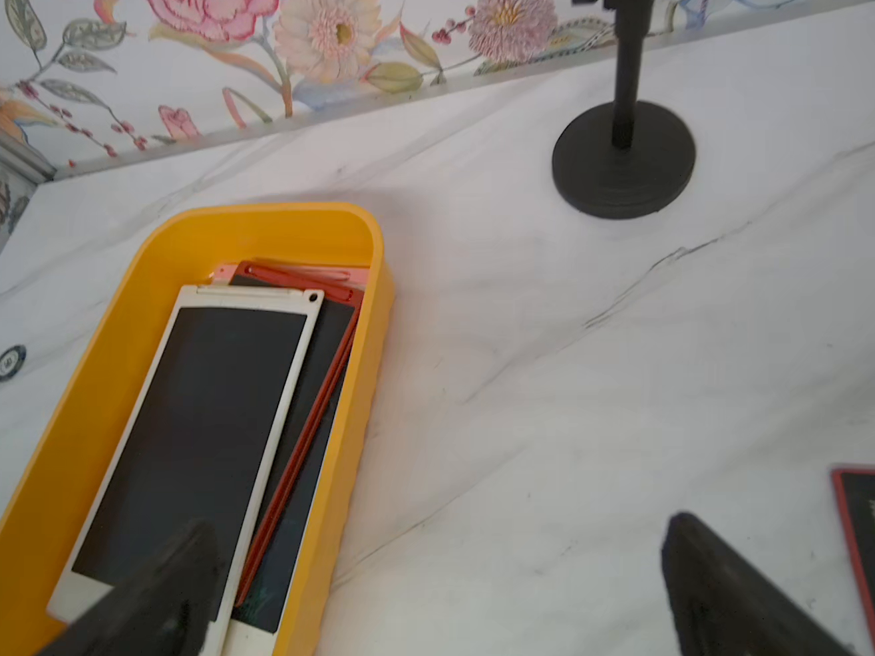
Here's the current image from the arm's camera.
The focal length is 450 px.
If I flick the white-framed tablet located at (189,467) sideways toward whichever left-or-right border of the image is closest, does it go right or left? left
If I flick the storage box located at (3,627) sideways toward whichever left-or-right border of the image is closest, does it go left or right? left
Suppose the planner flips the frame vertically. Which side, left or right, holds the white-framed tablet located at (189,467)? left
